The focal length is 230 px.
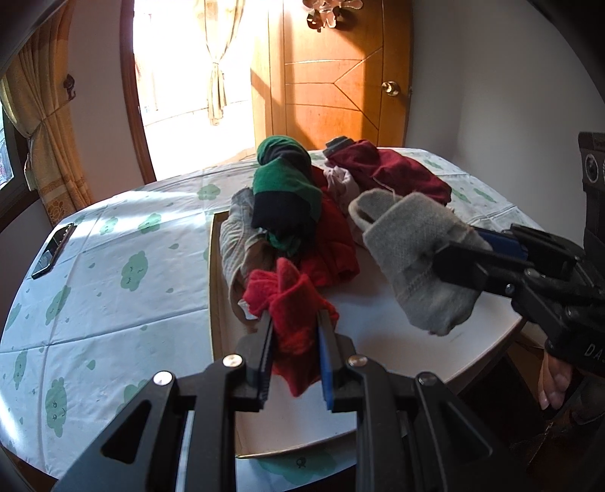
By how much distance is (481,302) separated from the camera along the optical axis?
7.38 inches

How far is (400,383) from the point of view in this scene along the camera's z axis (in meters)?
0.068

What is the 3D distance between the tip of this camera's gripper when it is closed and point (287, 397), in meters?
0.060

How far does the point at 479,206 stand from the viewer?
351 mm

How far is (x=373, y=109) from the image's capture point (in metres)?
0.767

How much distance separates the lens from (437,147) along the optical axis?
0.750 metres

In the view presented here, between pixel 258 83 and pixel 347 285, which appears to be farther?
pixel 258 83

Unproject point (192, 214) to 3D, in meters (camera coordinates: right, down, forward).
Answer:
(-0.153, -0.066, 0.314)

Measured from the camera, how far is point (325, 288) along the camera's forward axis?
0.692 feet

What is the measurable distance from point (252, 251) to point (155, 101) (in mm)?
2627

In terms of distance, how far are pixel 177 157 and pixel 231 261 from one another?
2618 millimetres

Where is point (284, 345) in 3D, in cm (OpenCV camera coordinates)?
(-0.5, 3.8, 9.6)

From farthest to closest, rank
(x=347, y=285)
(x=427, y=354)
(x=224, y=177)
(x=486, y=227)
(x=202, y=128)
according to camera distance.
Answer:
(x=202, y=128) → (x=224, y=177) → (x=486, y=227) → (x=347, y=285) → (x=427, y=354)

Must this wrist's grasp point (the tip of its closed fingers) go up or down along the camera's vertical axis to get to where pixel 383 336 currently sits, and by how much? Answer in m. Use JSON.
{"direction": "down", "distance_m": 0.028}

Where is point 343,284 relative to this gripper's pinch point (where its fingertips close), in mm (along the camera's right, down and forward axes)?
(45, -11, 84)

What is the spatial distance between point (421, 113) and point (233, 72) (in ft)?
7.811

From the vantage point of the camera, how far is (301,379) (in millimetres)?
100

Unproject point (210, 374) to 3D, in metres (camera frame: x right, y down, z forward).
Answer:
(-0.029, 0.039, 0.068)

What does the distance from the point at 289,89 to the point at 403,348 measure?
122.8cm

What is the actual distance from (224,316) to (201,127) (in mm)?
2732

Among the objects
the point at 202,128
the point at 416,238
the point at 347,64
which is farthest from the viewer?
the point at 202,128

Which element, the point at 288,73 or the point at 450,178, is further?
the point at 288,73

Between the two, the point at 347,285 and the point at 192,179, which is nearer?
the point at 347,285

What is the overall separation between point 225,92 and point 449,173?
104.31 inches

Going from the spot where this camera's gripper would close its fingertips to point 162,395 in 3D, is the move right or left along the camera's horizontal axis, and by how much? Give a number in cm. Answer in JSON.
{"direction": "left", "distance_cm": 4.2}

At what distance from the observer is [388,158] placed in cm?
22.8

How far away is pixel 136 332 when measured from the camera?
6.71 inches
